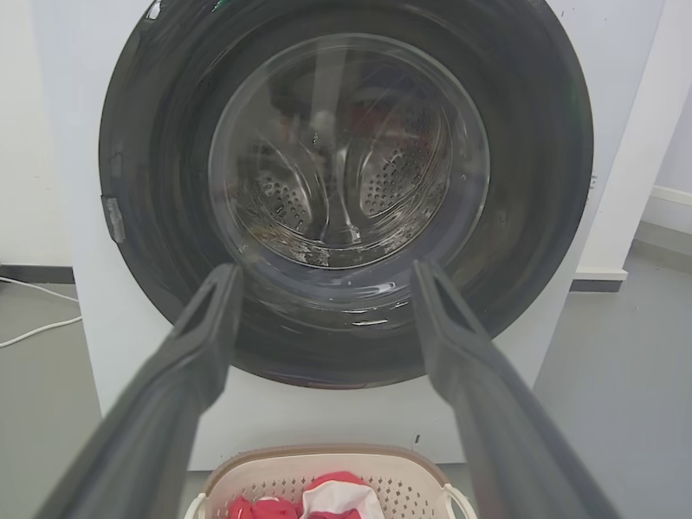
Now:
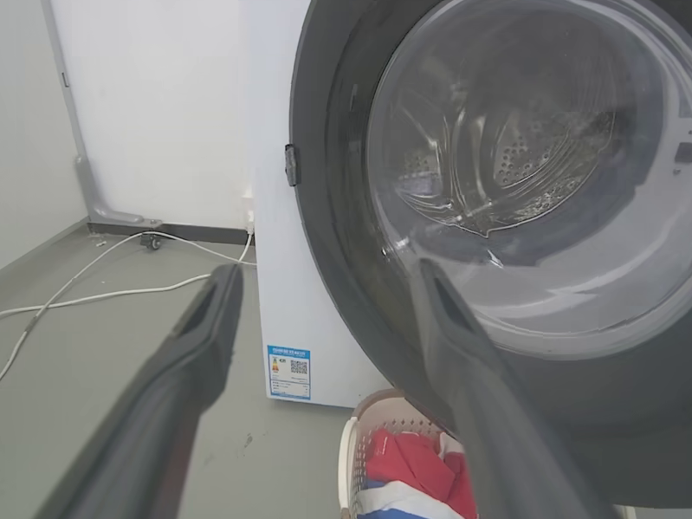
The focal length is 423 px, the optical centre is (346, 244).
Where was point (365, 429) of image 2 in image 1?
[218, 501]
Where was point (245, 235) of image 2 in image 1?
hidden
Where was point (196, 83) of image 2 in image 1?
[36, 107]
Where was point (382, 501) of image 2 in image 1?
out of view
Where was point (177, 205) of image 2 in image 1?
[19, 244]
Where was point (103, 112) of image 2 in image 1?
out of view
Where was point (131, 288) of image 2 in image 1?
out of view
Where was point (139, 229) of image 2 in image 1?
out of view
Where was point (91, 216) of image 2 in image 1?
out of view
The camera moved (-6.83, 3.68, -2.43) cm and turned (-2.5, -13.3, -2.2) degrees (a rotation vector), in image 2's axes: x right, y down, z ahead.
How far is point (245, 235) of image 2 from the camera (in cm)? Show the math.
Match in image 1: hidden, so can't triangulate
Depth ~ 122.1 cm
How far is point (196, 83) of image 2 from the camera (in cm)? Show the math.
Match in image 1: (36, 107)
Lens distortion: too large to triangulate
Depth ~ 104.2 cm
